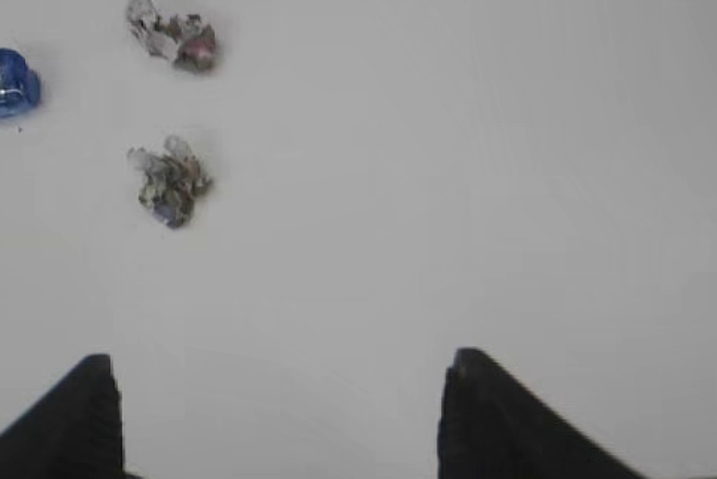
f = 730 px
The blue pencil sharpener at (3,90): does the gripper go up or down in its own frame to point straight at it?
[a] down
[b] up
[a] down
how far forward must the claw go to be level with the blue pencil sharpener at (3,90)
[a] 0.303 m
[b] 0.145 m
[a] 0.303 m
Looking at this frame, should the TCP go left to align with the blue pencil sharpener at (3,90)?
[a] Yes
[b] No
[a] Yes
